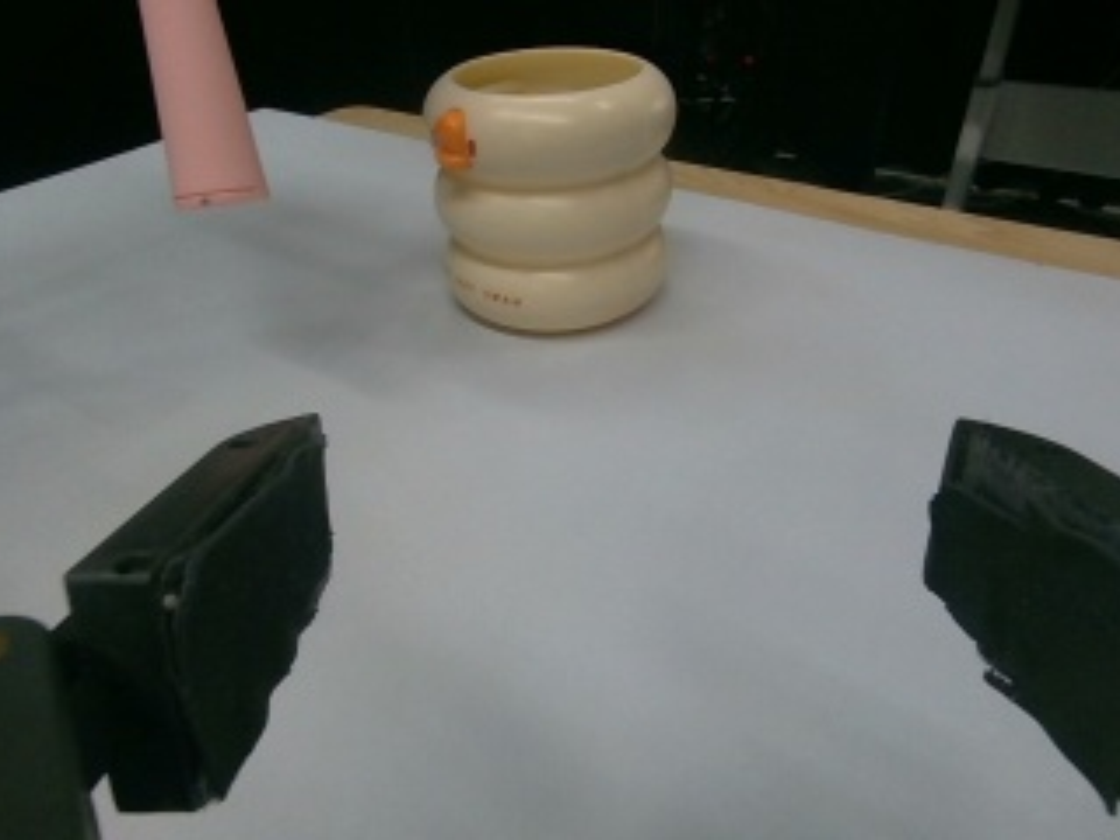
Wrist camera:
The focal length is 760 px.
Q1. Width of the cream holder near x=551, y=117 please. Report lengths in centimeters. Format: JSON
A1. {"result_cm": 9.6}

